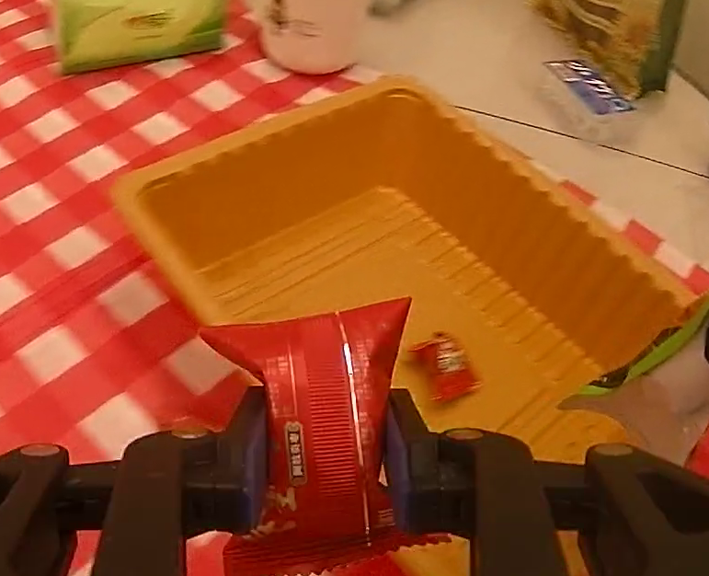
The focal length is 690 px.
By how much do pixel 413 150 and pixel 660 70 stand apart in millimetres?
316

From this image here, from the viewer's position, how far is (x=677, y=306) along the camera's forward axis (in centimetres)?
33.8

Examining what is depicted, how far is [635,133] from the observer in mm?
562

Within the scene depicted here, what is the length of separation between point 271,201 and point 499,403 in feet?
0.561

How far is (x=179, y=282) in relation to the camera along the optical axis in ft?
0.963

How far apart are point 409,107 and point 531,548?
0.381 m

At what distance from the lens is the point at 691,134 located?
58.3cm

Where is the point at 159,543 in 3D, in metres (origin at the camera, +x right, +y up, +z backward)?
(-0.022, -0.029, -0.072)

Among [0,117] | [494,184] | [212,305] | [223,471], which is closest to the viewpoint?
[223,471]

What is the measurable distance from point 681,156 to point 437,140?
0.275 meters

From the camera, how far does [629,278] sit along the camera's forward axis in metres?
0.354

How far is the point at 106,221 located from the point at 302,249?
0.392 ft

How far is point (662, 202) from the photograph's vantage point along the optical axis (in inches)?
19.94

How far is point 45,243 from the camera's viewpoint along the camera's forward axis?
0.373m

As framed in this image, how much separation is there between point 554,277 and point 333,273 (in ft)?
0.421

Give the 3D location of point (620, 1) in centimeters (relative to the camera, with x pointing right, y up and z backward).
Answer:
(24.8, 25.9, -55.9)

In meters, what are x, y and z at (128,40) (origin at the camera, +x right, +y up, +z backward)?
(-0.170, 0.185, -0.473)

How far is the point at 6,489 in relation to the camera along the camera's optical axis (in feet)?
0.280

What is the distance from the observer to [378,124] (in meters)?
0.424

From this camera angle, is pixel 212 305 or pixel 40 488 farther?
pixel 212 305

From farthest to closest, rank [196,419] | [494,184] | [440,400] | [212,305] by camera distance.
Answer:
1. [494,184]
2. [440,400]
3. [196,419]
4. [212,305]

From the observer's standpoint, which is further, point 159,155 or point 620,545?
point 159,155
